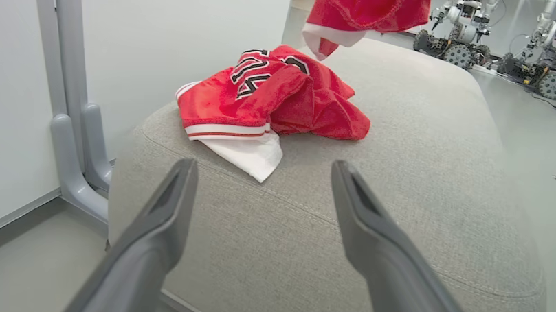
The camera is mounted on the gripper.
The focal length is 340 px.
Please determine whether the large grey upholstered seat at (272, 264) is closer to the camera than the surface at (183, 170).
no
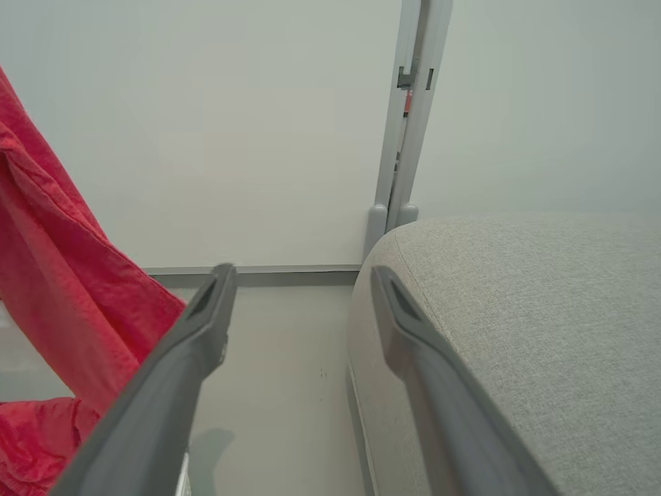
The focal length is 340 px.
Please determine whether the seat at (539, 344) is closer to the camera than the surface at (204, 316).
no
